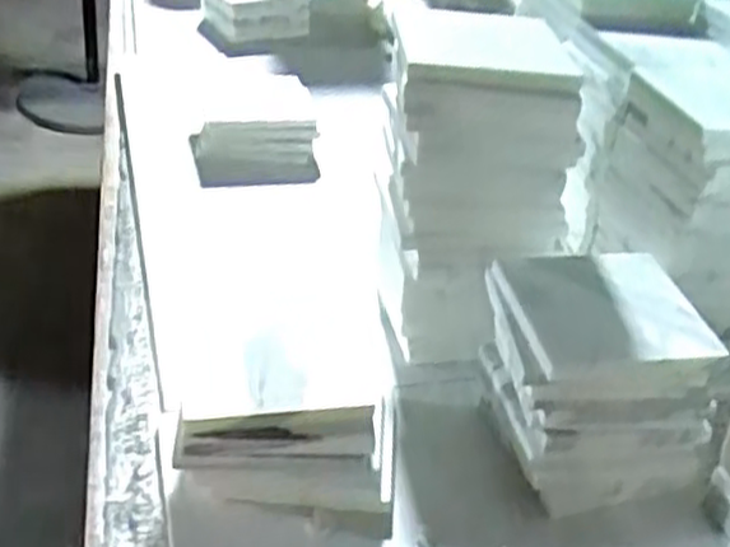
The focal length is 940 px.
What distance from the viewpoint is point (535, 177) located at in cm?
51.1

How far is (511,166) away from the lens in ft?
1.600

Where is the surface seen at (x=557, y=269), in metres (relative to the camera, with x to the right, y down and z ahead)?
(0.109, -0.003, 0.528)

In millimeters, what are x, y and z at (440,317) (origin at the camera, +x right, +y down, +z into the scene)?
(49, 29, 607)

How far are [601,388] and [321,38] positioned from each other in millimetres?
481

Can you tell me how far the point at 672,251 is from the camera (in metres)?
0.559

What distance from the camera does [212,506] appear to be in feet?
1.698

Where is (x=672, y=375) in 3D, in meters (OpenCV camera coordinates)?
(0.156, 0.052, 0.470)

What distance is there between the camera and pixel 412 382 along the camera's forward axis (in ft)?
1.987

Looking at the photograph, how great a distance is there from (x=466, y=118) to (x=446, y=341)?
20.7 centimetres

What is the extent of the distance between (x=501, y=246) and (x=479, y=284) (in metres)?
0.027

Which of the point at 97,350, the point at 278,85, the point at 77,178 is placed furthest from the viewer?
the point at 77,178

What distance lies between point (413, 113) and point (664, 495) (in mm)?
264

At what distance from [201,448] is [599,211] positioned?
33.1 cm

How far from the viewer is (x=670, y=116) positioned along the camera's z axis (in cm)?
55.9

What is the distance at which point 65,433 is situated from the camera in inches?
60.79

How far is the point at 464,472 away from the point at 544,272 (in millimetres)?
144

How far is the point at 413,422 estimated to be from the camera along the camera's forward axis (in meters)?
0.595

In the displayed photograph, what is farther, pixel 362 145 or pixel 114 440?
pixel 362 145

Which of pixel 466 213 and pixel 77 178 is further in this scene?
pixel 77 178

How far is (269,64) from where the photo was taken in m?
0.925

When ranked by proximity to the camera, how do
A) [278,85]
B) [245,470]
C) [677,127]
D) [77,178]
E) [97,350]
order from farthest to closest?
[77,178] → [278,85] → [97,350] → [677,127] → [245,470]
